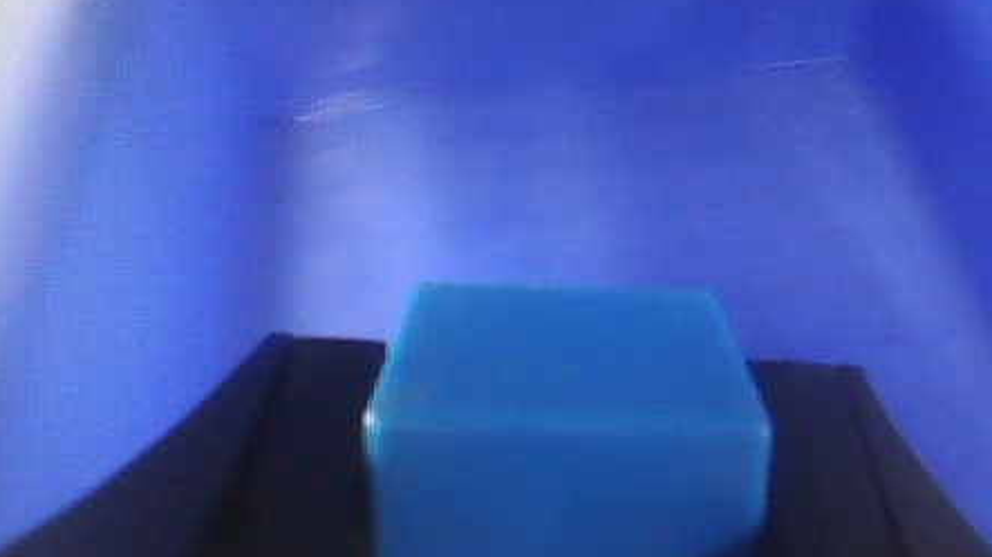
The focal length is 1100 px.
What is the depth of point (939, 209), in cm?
47.6
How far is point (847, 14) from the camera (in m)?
0.542
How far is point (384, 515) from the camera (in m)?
0.092
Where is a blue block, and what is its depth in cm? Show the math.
Pixel: (569, 441)
Endpoints: (377, 519), (756, 526)
Span in pixels = √((756 − 377)² + (526 − 519)²) = 379 px
Physical span ≈ 3.1 cm
Distance from the camera = focal length × physical span / span in pixels = 1100 × 3.1 / 379 = 9.0 cm
